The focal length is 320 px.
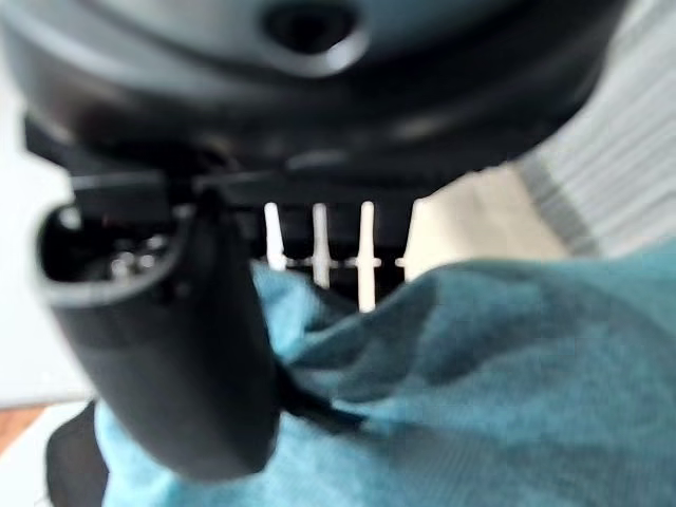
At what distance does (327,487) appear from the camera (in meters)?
0.105

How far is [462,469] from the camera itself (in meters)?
0.102

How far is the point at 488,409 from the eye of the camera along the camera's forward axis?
0.109 metres

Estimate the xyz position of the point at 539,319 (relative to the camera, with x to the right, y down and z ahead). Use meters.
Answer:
(0.075, 0.020, 0.119)

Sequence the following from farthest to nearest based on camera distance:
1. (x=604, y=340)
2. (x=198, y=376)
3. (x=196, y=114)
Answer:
(x=604, y=340), (x=198, y=376), (x=196, y=114)

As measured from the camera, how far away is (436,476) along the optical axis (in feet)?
0.329

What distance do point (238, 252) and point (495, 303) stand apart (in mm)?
95

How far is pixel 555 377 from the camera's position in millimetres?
111

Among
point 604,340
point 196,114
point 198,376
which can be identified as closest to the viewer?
point 196,114

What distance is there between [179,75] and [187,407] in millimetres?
74

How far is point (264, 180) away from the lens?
0.224 feet

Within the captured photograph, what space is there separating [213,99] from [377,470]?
111 millimetres

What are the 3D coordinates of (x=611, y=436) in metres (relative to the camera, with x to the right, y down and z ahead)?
(0.087, 0.055, 0.102)

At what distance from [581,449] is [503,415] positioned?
2.4cm

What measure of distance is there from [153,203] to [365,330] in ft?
0.258

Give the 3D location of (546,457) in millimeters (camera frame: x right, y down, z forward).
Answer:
(67, 62, 102)

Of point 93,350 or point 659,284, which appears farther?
point 659,284

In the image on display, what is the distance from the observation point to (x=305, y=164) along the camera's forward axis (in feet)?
0.205

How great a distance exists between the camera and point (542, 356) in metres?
0.115

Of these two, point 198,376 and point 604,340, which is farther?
point 604,340

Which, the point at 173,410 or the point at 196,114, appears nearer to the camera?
the point at 196,114

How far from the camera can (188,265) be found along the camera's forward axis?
6.8cm

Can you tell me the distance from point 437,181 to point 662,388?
4.25 inches
